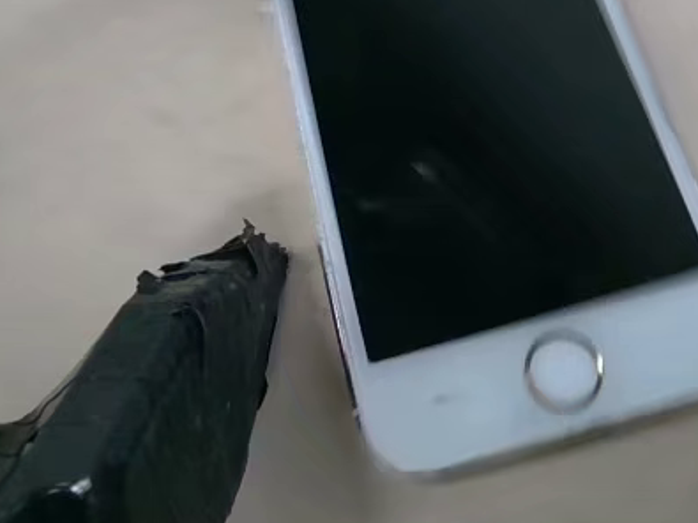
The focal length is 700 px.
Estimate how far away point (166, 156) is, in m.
0.111
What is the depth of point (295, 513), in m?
0.085
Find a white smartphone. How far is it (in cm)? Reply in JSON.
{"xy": [534, 288], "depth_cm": 9.5}
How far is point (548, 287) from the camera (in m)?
0.095
